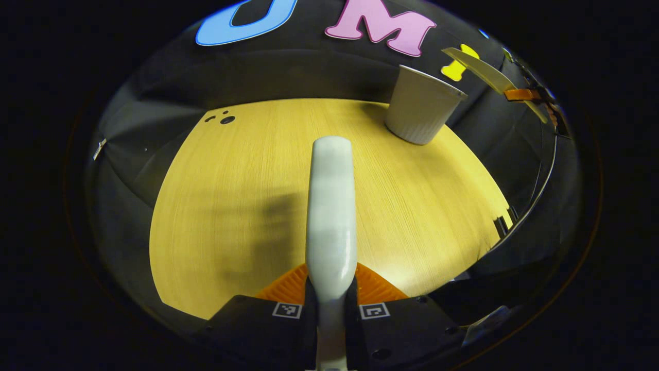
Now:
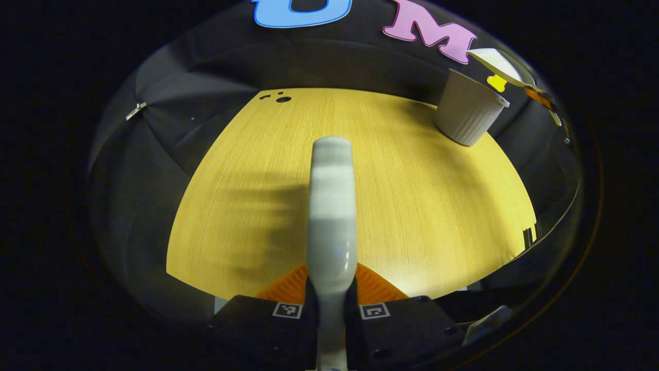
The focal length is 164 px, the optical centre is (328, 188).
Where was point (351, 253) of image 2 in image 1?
moved
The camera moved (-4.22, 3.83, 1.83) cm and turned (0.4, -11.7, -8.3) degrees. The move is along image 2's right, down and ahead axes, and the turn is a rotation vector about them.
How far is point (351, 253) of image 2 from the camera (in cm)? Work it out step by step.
Match in image 1: it moved, so can't triangulate
Estimated depth ~ 11.3 cm
